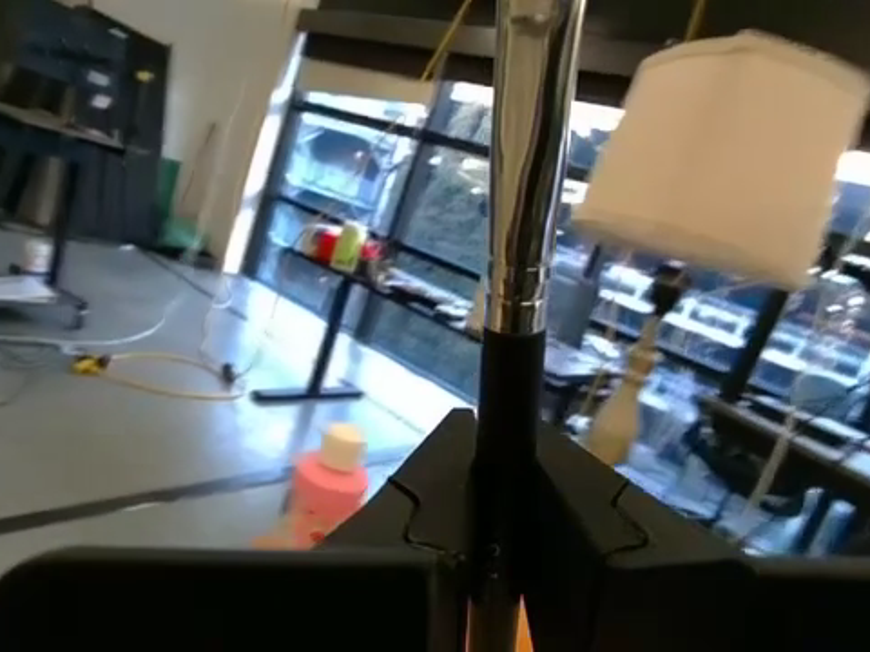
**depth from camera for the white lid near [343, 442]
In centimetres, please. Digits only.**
37.1

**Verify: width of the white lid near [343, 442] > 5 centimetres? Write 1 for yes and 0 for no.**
0

